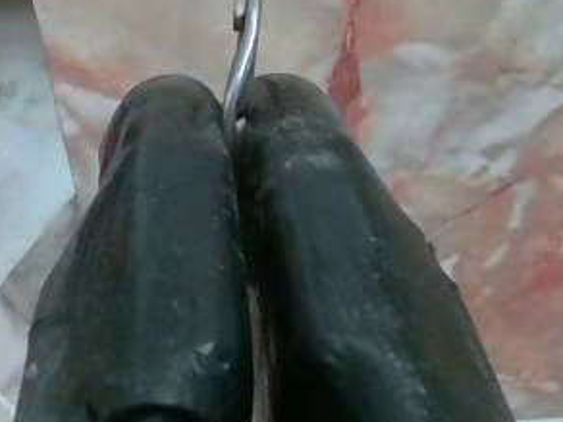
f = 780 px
Operator: What is the distance between the metal hook at x=243, y=45 and pixel x=525, y=20, measured point to point? Reply in plain English.
Robot: Best guess: 10.9in.
Operator: Tell me if pixel x=457, y=31 is farther away than pixel x=536, y=324. True or false?
Robot: false
Operator: What's the front-to-back distance from the metal hook at x=243, y=45 to pixel x=467, y=60, relative to the camera? Reply in plain English.
Robot: My estimate is 10.1in.
Operator: Is pixel x=527, y=52 more than 8in from where the picture was taken? True or false?
Robot: true
